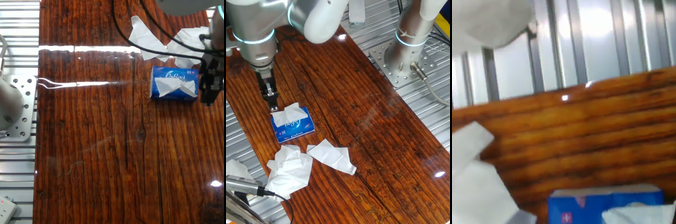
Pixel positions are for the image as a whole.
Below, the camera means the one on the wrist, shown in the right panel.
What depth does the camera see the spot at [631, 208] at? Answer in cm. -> That's 33.0cm.
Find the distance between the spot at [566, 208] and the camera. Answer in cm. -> Close to 33.6cm.
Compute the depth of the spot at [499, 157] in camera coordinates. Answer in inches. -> 15.4in or so.
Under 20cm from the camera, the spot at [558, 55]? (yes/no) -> no
